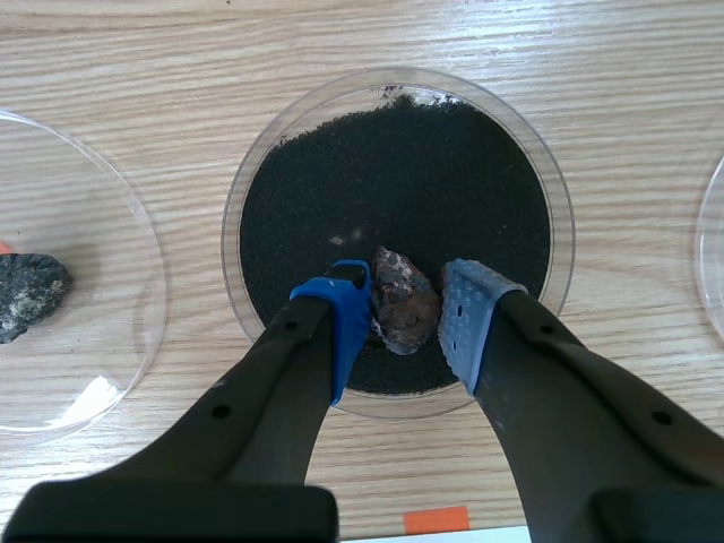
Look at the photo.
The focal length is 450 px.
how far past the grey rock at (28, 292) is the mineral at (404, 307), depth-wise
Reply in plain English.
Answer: Just about 0.033 m.
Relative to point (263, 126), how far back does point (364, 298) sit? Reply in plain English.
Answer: Around 0.024 m deeper.
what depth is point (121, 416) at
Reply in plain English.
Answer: 0.136 m or so.
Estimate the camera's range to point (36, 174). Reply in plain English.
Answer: 0.125 m, roughly.
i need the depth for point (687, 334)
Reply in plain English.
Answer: 0.131 m from the camera.
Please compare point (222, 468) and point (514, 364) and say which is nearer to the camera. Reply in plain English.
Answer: Point (222, 468).
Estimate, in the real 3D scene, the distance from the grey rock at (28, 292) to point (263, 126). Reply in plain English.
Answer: Roughly 0.075 m in a straight line.
